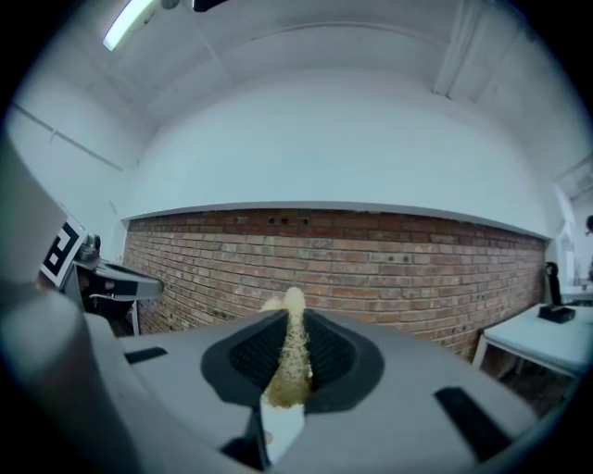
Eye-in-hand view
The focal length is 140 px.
how far away is the spot at pixel (376, 318) from the camera in this shot
Tell me briefly. It's about 57.6 cm away.
how far away is the spot at pixel (226, 341) from the camera in this shot
Tell me briefly. It's about 5.4 cm away.
how far away is the spot at pixel (198, 258) from the camera in this shot
Tell me briefly. It's about 81.6 cm away.
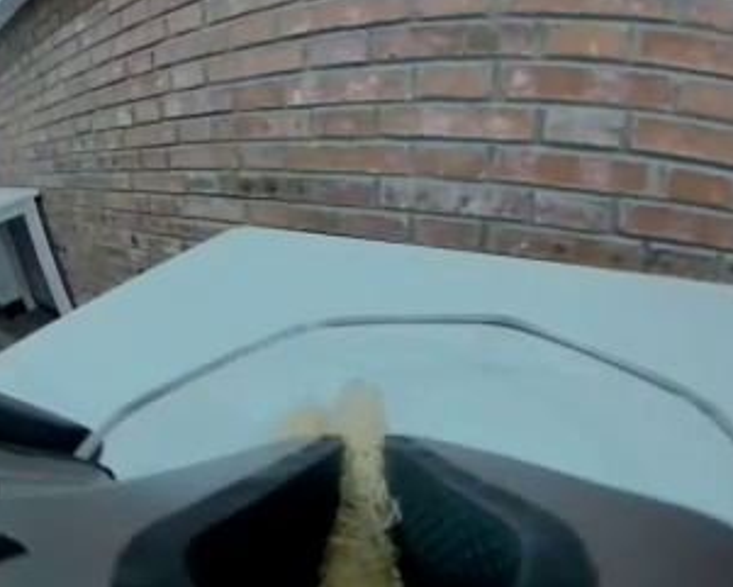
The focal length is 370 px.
how far away is the spot at pixel (595, 188) from the camera in this shot
Tell me briefly. It's about 44.8 cm away.
how far away is the spot at pixel (79, 203) from the camera in this shot
Tell me briefly. It's about 102.8 cm away.
how far away is the spot at pixel (354, 79) from the camera in this shot
Tell me briefly. It's about 51.0 cm away.
